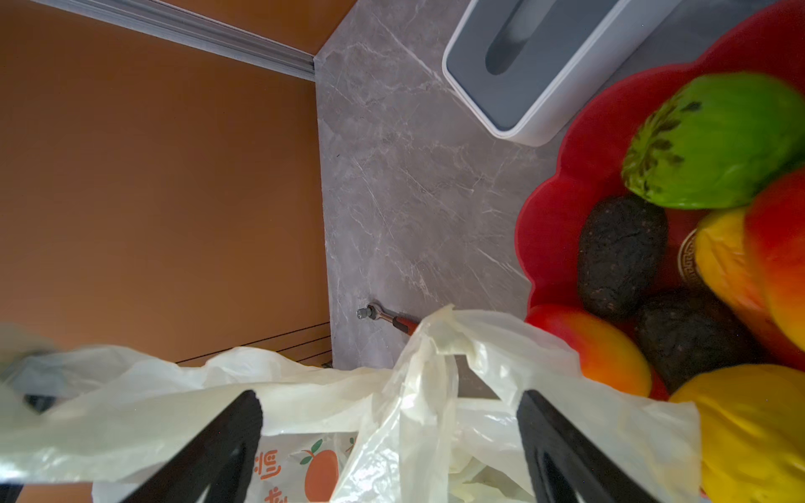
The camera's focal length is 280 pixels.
If the gripper visits the round bumpy green fruit at 722,138 and then comes home, is the homeward part of the trip rightward as seen from the wrist camera?
No
If the robot grabbed at the view's centre and missed the red flower-shaped dish at 593,159, which way should the next attempt move, left or right?
Right
